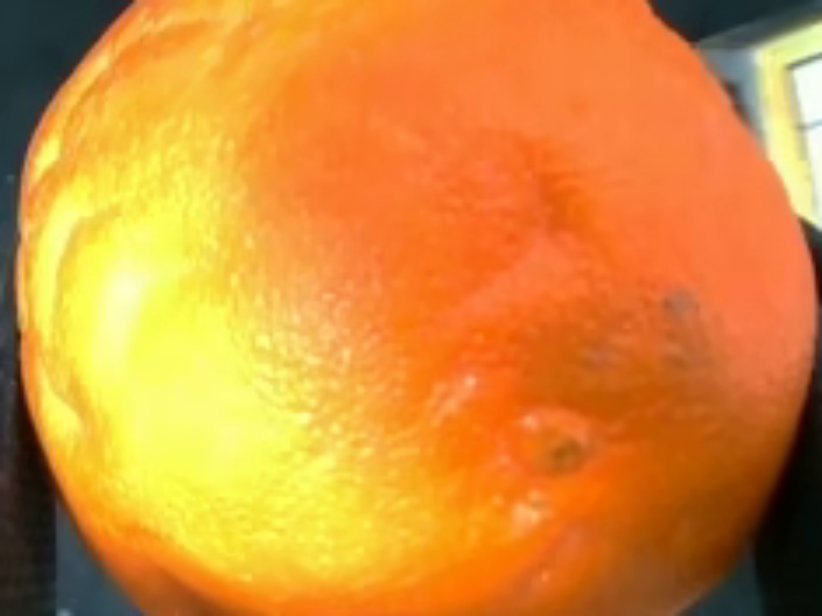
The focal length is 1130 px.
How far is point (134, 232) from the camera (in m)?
0.082
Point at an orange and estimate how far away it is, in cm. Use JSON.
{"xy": [421, 274], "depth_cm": 7.7}
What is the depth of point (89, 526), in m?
0.090
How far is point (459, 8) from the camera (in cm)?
8.3
